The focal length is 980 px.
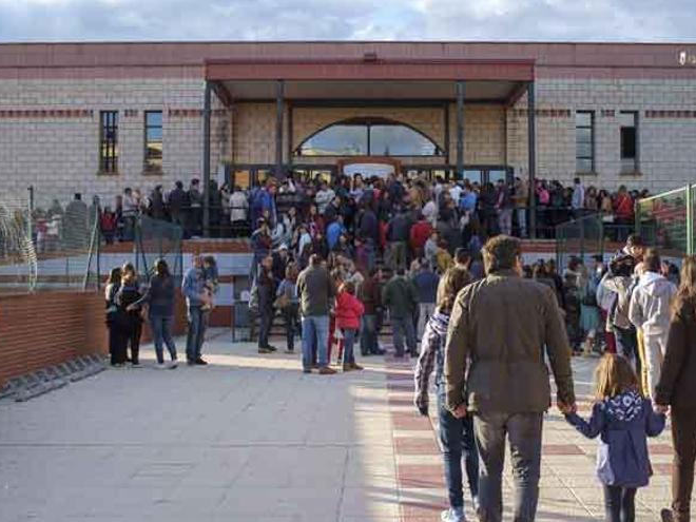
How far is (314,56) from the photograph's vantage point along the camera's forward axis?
30.3 metres

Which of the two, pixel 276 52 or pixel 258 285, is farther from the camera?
pixel 276 52

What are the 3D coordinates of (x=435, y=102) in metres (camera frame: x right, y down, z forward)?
(2.70, -4.91, 30.42)

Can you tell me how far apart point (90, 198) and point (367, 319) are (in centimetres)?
1581

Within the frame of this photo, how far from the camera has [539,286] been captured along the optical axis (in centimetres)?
530

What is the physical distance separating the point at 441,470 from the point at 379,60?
20.0 metres

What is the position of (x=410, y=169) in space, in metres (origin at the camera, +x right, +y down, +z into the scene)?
(1.95, -2.84, 30.41)

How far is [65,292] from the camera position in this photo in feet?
49.7

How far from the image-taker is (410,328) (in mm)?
16804

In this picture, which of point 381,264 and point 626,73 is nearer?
point 381,264

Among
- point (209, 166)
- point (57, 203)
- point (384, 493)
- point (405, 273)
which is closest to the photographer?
point (384, 493)

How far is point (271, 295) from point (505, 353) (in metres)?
12.6

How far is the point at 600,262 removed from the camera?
57.7 ft

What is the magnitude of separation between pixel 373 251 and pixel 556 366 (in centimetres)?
1688

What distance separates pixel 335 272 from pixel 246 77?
10657 millimetres

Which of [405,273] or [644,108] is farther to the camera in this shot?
[644,108]

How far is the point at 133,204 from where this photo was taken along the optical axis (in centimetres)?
2677

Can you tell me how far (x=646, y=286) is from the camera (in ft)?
29.8

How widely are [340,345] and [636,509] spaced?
985 centimetres

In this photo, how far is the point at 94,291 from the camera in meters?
17.0

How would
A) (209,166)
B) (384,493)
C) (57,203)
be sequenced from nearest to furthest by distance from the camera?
(384,493) → (57,203) → (209,166)

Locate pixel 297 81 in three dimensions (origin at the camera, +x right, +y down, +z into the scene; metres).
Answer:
(-1.39, -5.00, 27.36)

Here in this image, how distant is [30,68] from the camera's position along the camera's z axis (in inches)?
1205
